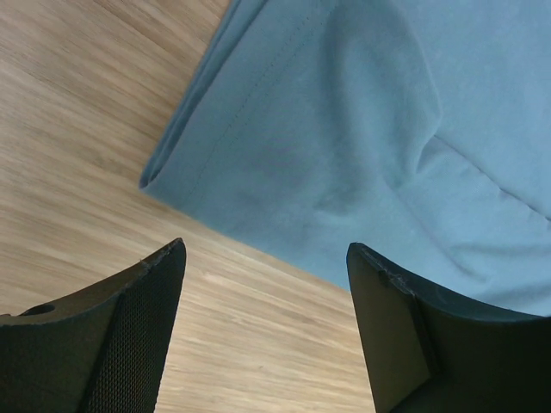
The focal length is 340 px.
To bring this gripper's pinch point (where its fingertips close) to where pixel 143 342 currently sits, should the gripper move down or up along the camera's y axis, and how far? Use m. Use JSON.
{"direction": "down", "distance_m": 0.021}

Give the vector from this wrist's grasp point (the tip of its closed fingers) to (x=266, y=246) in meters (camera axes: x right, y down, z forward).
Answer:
(-0.002, 0.003, 0.040)

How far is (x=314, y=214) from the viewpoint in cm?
19.1

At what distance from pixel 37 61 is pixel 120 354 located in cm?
11.1

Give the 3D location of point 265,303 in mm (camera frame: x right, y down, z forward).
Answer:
(-7, 58, 208)

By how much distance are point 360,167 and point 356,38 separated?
65 mm

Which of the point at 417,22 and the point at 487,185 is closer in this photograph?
the point at 417,22

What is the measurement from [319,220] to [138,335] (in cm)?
12.1

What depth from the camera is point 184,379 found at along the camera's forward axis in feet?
0.702

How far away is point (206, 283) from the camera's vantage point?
188 millimetres

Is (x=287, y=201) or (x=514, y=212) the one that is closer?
(x=287, y=201)

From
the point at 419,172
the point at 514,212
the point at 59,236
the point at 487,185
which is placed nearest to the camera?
the point at 59,236

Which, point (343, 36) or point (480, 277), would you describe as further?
point (480, 277)

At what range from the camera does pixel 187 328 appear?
0.648 ft

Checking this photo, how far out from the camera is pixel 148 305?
0.104 meters

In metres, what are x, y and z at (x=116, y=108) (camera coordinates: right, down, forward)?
(-0.066, -0.041, 0.139)

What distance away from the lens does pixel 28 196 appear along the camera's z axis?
0.142 meters

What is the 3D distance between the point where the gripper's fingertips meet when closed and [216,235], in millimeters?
41

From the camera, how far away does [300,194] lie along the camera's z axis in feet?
0.598

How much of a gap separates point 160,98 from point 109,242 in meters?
0.073

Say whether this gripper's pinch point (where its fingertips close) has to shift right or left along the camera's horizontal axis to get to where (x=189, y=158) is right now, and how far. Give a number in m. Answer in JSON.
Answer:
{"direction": "left", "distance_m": 0.036}

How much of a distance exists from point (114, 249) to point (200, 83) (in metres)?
0.089

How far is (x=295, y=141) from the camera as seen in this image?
0.168 metres

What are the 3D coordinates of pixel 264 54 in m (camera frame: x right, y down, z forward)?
(-0.005, -0.067, 0.146)

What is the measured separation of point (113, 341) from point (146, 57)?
0.108 metres

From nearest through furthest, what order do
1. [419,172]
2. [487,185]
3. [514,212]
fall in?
[419,172] → [487,185] → [514,212]

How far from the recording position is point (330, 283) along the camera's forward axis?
21.8cm
